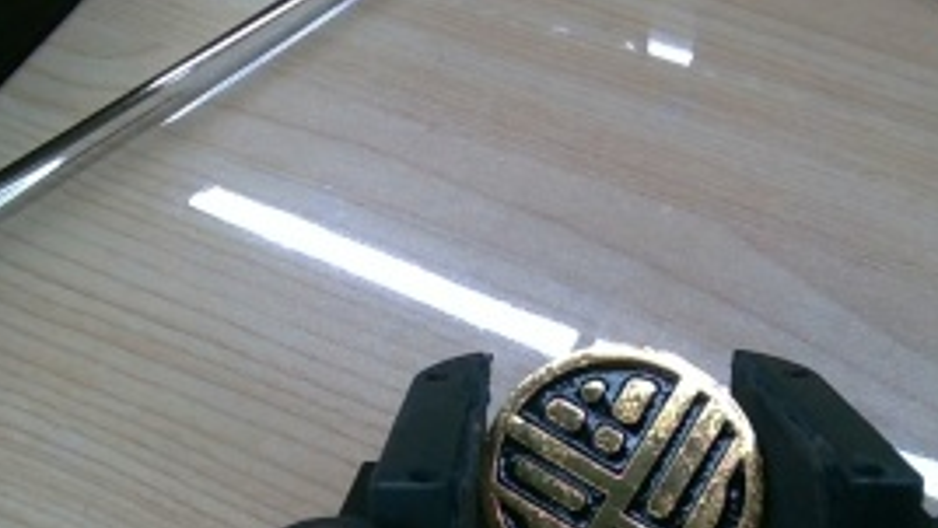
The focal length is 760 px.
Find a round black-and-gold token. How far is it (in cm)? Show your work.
Position in the image: (621, 494)
Opposite edges: (488, 482), (761, 482)
Span in pixels = 761 - 488 = 273 px
Real span ≈ 3.0 cm
Depth = focal length × real span / span in pixels = 760 × 3.0 / 273 = 8.4 cm
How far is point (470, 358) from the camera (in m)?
0.100
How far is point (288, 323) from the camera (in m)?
0.135
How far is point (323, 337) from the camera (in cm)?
13.3
